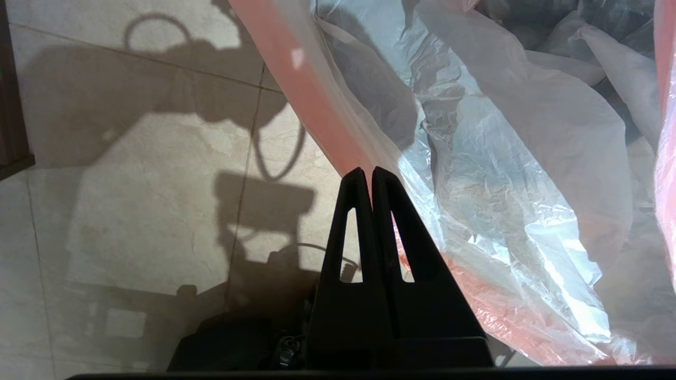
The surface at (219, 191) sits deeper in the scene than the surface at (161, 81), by 8 cm.
